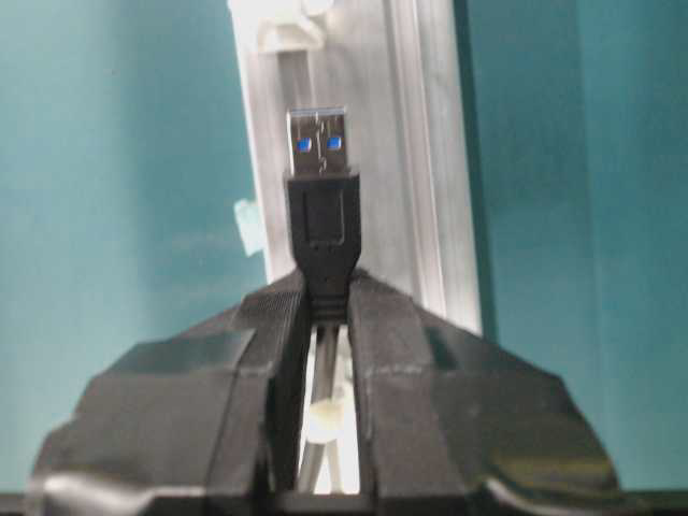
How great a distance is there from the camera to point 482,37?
0.21 m

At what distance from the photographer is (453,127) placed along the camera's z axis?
19.5 cm

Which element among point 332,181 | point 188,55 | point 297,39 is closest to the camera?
point 332,181

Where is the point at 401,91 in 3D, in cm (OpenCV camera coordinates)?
(1.7, -4.9, 19.4)

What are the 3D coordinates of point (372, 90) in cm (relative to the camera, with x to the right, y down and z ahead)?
(0.9, -4.9, 19.5)

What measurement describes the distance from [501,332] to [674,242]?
63mm

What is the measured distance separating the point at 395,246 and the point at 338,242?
0.05m

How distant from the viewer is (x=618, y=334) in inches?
9.08

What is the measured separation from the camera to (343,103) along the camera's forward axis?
0.20 metres

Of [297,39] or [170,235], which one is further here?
[170,235]

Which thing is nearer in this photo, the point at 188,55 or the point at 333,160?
the point at 333,160

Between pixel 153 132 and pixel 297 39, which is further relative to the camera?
pixel 153 132

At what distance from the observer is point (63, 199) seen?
22.3cm

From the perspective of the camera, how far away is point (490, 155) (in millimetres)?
221

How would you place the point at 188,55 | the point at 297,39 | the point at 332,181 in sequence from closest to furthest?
the point at 332,181 → the point at 297,39 → the point at 188,55

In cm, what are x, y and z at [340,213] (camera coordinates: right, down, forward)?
(0.0, -1.2, 15.1)

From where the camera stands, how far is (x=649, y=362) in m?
0.23

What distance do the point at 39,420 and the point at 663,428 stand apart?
0.21 metres

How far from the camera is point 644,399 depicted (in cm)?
23.4

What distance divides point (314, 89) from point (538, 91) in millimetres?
73

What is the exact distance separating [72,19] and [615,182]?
0.18 m

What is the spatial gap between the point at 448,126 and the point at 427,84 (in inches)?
0.51

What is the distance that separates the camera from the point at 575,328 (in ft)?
0.76
